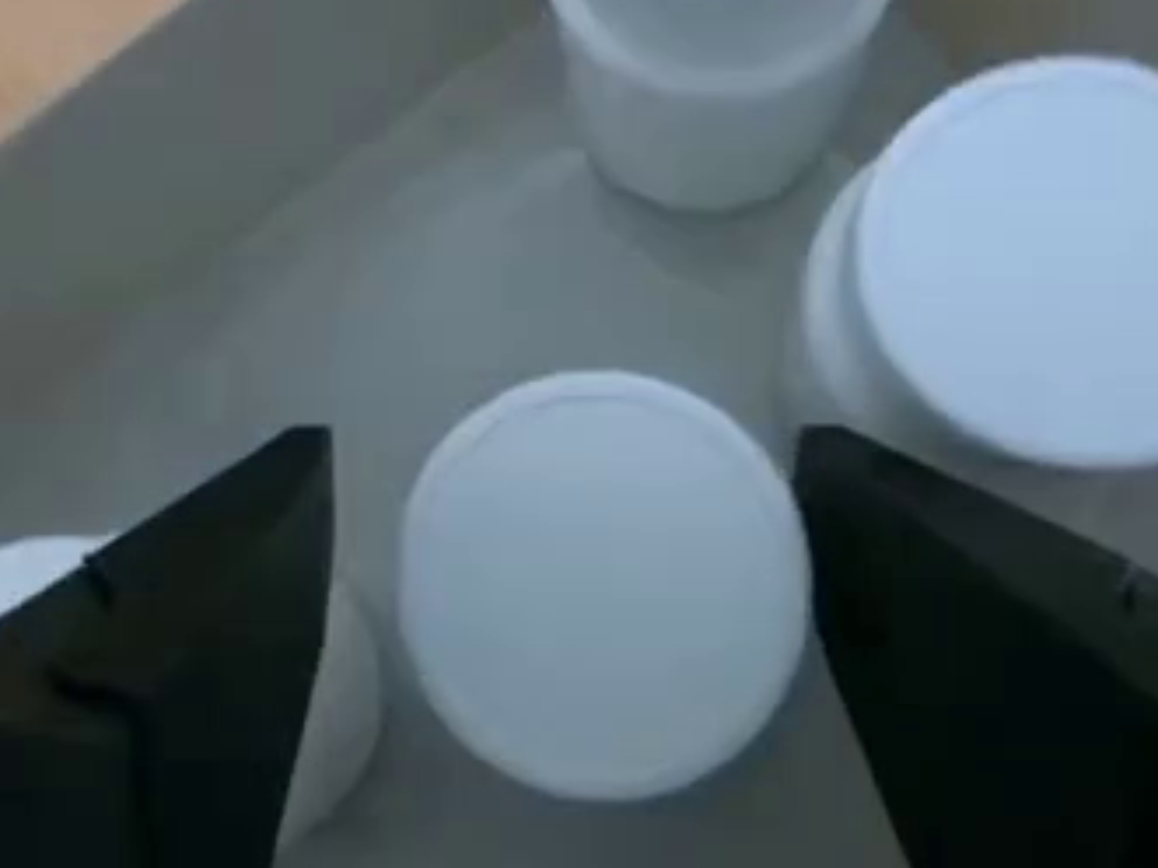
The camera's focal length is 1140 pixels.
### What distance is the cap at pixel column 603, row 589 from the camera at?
Roughly 9.3cm.

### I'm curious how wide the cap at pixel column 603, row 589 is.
Roughly 3.3cm.

